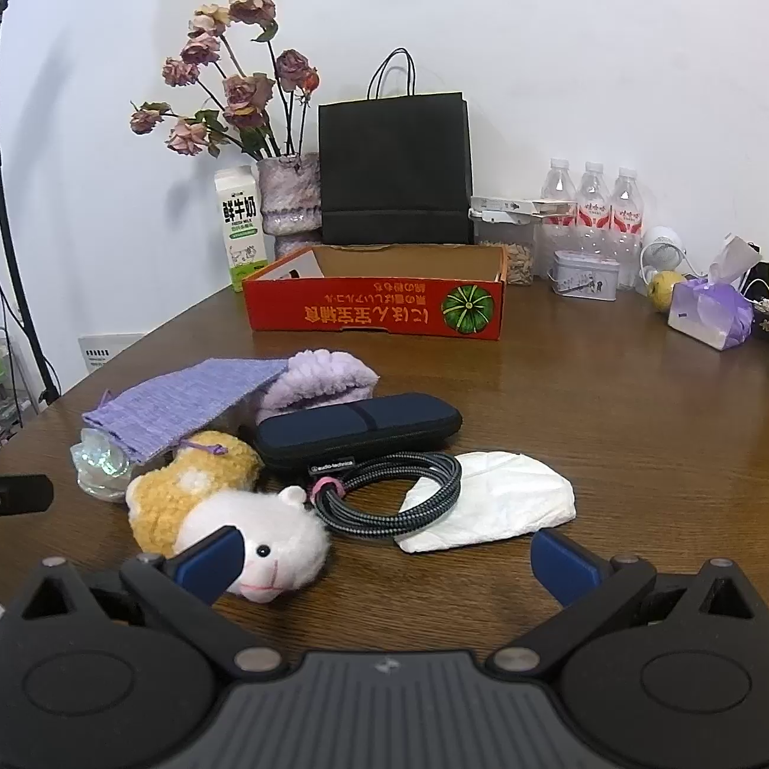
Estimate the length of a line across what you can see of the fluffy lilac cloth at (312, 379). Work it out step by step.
True span ~ 8.1 cm
Opposite edges: (266, 390), (369, 367)
Apparent span = sqrt((369 - 266)**2 + (390 - 367)**2) = 106 px
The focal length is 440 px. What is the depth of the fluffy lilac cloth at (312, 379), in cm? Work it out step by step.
Distance = focal length * true span / apparent span = 440 * 8.1 / 106 = 33.6 cm
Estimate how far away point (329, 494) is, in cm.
25.2
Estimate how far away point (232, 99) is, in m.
0.51
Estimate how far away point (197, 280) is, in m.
0.95
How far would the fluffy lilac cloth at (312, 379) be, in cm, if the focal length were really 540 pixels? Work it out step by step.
Distance = focal length * true span / apparent span = 540 * 8.1 / 106 = 41.3 cm
